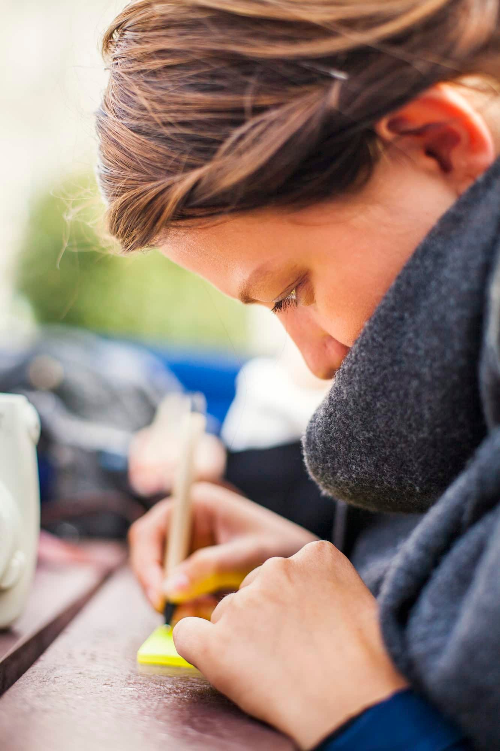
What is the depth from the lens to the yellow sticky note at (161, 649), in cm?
32.4
